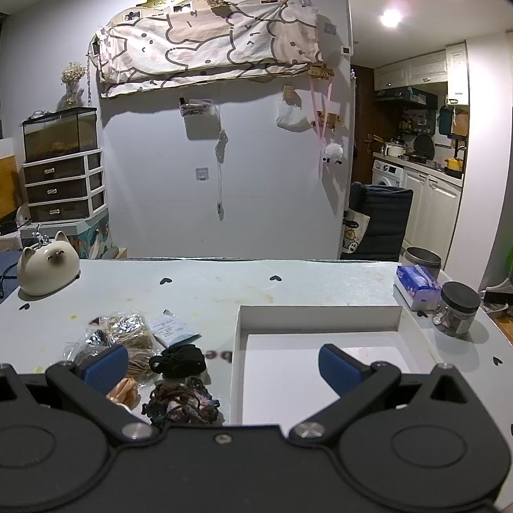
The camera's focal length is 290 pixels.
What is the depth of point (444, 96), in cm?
182.8
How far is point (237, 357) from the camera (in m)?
0.432
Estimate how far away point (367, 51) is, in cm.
194.2
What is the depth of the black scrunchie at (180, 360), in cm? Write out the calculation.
Physical size ~ 8.0 cm
Opposite edges: (150, 368), (203, 356)
Size in the image = sqrt((203 - 150)**2 + (368 - 356)**2) = 54 px
Distance = focal length * physical size / size in the image = 290 * 8.0 / 54 = 43.0 cm
